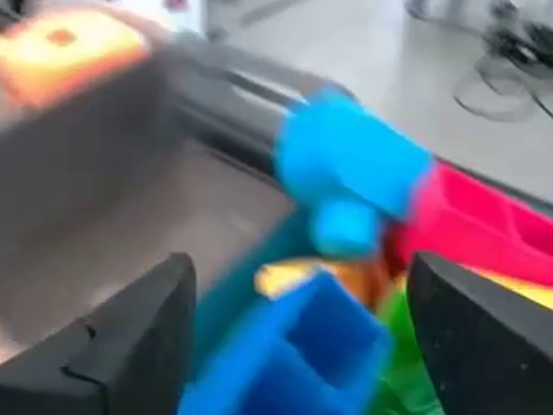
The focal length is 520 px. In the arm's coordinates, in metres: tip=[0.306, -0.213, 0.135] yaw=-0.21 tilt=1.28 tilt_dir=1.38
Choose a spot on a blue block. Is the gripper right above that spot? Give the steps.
Blue block: at (274, 404)
Spot straight below the gripper: (300, 369)
Gap right in the picture ≈ -0.007 m
Gap up in the picture ≈ -0.006 m
Picture right, in the arm's axes = (cos(yaw), sin(yaw)) = (cos(-0.21), sin(-0.21)) = (0.978, -0.208)
Picture up, in the arm's axes = (-sin(yaw), cos(yaw)) = (0.208, 0.978)
Move = gap right · picture right + gap up · picture up = -0.007 · (0.978, -0.208) + (-0.006) · (0.208, 0.978) = (-0.008, -0.004) m
Goal = tip + move = (0.306, -0.213) + (-0.008, -0.004) = (0.298, -0.217) m
Distance to move = √((-0.008)² + (-0.004)²) = 0.009 m
Lined up (within 0.02 m)? 0.009 < 0.02, so yes
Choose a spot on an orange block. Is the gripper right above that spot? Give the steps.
Orange block: at (71, 45)
Spot straight below the gripper: (300, 369)
Gap right in the picture ≈ -0.123 m
Gap up in the picture ≈ 0.226 m
Picture right, in the arm's axes = (cos(yaw), sin(yaw)) = (cos(-0.21), sin(-0.21)) = (0.978, -0.208)
Picture up, in the arm's axes = (-sin(yaw), cos(yaw)) = (0.208, 0.978)
Move = gap right · picture right + gap up · picture up = -0.123 · (0.978, -0.208) + 0.226 · (0.208, 0.978) = (-0.073, 0.247) m
Goal = tip + move = (0.306, -0.213) + (-0.073, 0.247) = (0.233, 0.034) m
Distance to move = √((-0.073)² + 0.247²) = 0.258 m
Lined up (within 0.02 m)? 0.258 ≥ 0.02, so no
